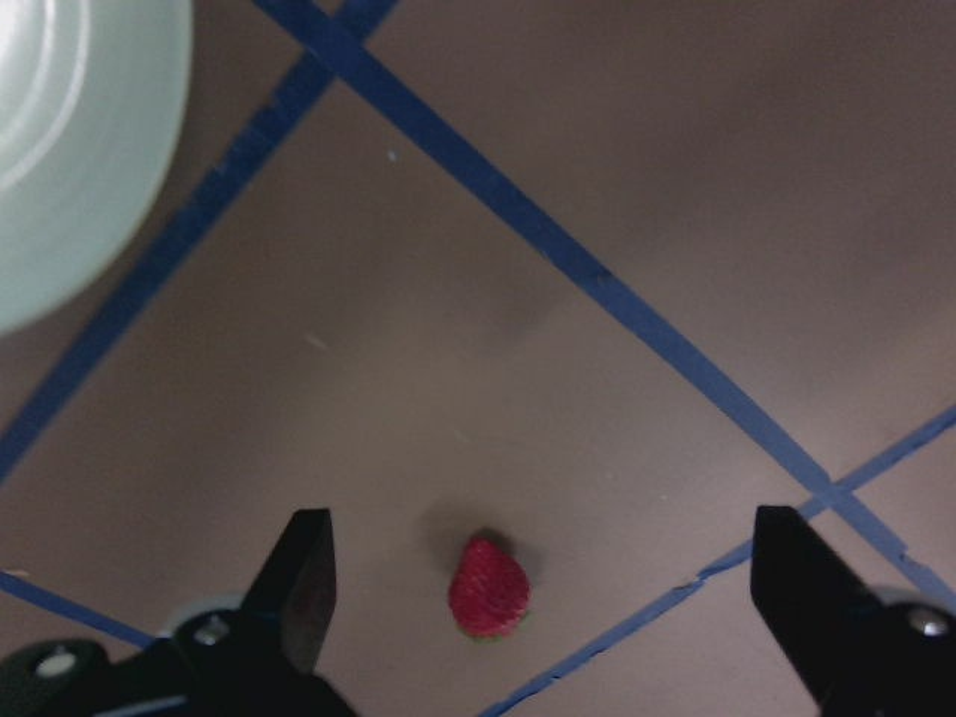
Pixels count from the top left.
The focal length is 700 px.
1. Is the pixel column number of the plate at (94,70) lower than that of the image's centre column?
yes
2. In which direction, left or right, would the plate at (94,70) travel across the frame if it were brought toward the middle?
right
